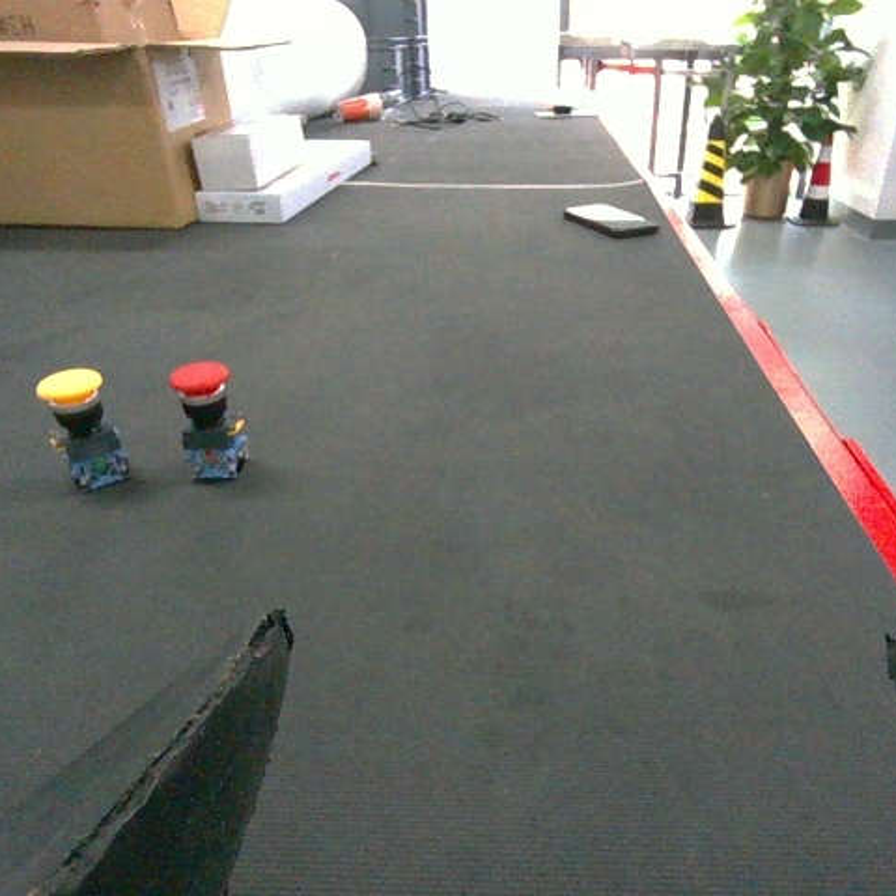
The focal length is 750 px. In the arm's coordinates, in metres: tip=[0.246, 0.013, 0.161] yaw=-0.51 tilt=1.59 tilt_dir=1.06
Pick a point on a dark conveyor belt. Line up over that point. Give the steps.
Dark conveyor belt: at (592, 607)
Going straight down, the gripper lands: below the picture
Offset right in the picture ≈ 0.031 m
Offset up in the picture ≈ 0.250 m
Picture right, in the arm's axes = (cos(yaw), sin(yaw)) = (cos(-0.51), sin(-0.51)) = (0.873, -0.488)
Picture up, in the arm's axes = (-sin(yaw), cos(yaw)) = (0.488, 0.873)
Move = offset right × picture right + offset up × picture up = 0.031 × (0.873, -0.488) + 0.250 × (0.488, 0.873) = (0.149, 0.203) m
Target = tip + move = (0.246, 0.013) + (0.149, 0.203) = (0.395, 0.216) m
Length of the move = √(0.149² + 0.203²) = 0.252 m
Lined up before moving (within 0.02 m)? 0.252 ≥ 0.02, so no
